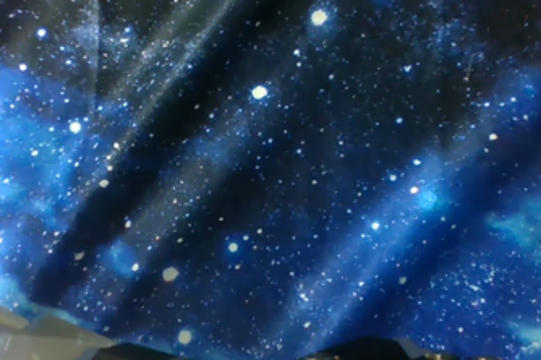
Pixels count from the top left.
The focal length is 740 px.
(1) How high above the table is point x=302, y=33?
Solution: 0.0 centimeters.
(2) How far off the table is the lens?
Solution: 42.3 centimeters.
